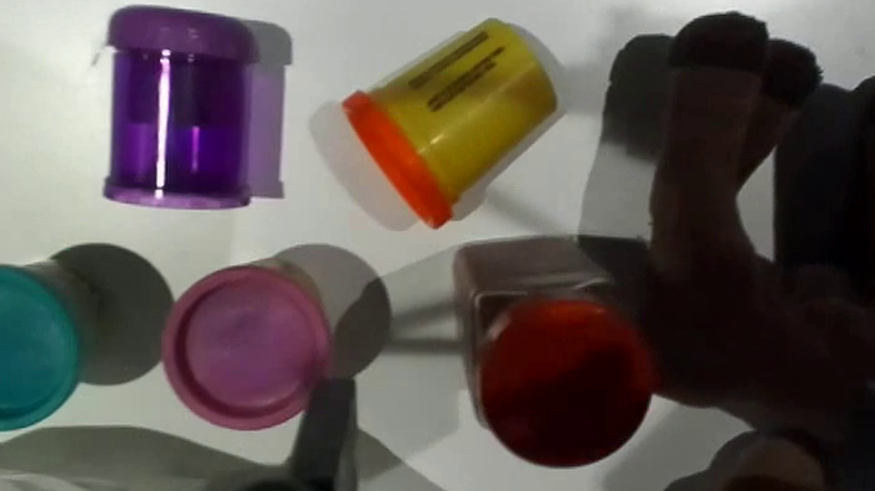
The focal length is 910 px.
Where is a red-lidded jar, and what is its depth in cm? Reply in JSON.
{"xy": [565, 380], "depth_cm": 22.5}
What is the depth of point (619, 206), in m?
0.33
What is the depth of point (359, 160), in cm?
32.0
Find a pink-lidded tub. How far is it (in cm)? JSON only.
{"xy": [250, 346], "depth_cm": 27.9}
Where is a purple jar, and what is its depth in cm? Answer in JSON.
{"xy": [180, 113], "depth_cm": 27.4}
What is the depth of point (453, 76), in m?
0.28
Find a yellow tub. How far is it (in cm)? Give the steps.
Location: (477, 106)
Edge pixels: (382, 170), (538, 58)
Size in the image = √((538 - 382)² + (170 - 58)²) = 192 px
Actual size ≈ 5.9 cm
Distance = focal length × actual size / size in the image = 910 × 5.9 / 192 = 28.0 cm
